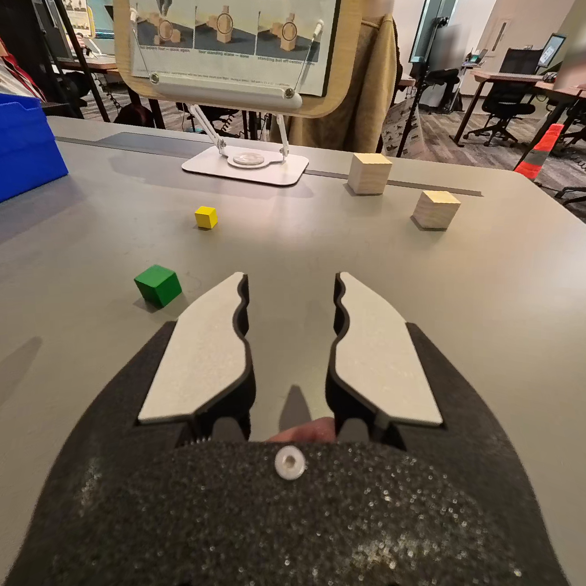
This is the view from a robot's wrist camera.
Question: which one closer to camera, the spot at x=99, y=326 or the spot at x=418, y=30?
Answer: The closer one is the spot at x=99, y=326.

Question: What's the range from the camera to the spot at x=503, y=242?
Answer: Around 34.3cm.

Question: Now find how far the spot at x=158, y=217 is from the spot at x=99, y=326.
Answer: Around 18.8cm, point to point.

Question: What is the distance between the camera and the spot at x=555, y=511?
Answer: 14.0cm, roughly.

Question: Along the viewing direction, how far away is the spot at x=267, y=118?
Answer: I'd estimate 254.8cm.

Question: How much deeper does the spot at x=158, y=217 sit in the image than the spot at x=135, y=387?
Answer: Around 27.5cm deeper.

